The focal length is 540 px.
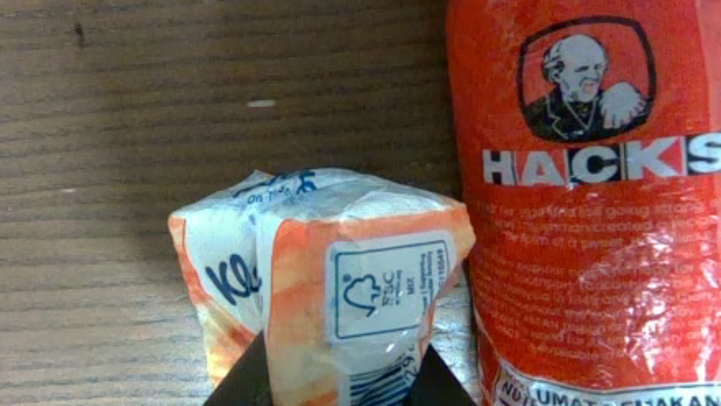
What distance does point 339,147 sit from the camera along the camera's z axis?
105 mm

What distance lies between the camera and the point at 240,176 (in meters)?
0.106

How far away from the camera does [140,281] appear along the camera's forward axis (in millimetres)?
111

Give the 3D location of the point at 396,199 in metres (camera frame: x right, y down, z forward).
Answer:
(0.005, -0.001, 0.069)

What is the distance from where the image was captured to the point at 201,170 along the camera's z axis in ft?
0.347

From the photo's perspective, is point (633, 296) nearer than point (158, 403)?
Yes

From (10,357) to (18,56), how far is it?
6.6 centimetres

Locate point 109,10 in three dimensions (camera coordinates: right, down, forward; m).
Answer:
(-0.049, -0.037, 0.098)

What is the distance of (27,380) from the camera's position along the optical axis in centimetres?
11.7

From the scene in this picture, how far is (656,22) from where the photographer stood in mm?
69

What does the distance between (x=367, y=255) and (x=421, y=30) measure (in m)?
0.054

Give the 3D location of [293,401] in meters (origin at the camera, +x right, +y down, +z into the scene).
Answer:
(-0.009, 0.025, 0.069)

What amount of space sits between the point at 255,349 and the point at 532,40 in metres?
0.060

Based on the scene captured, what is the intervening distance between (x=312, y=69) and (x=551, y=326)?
6.1cm

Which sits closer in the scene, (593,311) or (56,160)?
(593,311)

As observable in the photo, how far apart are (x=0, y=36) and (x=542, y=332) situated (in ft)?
0.372

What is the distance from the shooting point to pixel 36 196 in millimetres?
107

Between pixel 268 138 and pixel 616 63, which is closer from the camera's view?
pixel 616 63

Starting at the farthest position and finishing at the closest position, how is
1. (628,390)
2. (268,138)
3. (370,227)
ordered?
(268,138)
(628,390)
(370,227)

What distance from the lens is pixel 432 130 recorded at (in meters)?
0.105

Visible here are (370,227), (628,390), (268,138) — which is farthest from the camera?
(268,138)

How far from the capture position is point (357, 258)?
0.211 feet

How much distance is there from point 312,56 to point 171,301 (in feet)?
0.194
